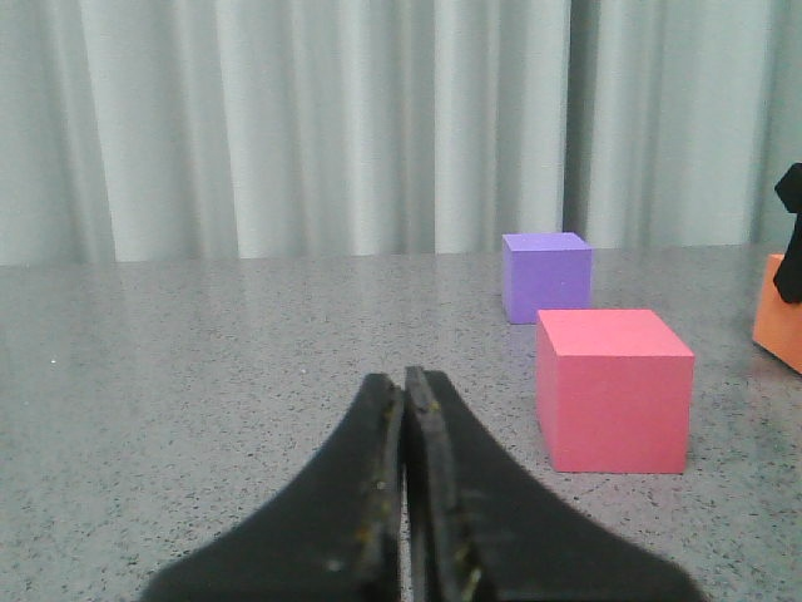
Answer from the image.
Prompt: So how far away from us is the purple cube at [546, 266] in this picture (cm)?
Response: Depth: 47.2cm.

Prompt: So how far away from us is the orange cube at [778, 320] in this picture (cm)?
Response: Depth: 40.2cm.

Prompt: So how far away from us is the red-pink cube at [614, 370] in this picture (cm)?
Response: Depth: 27.7cm.

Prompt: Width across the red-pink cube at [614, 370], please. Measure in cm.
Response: Around 7.4cm, I'd say.

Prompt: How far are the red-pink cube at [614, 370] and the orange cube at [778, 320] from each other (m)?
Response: They're about 0.194m apart.

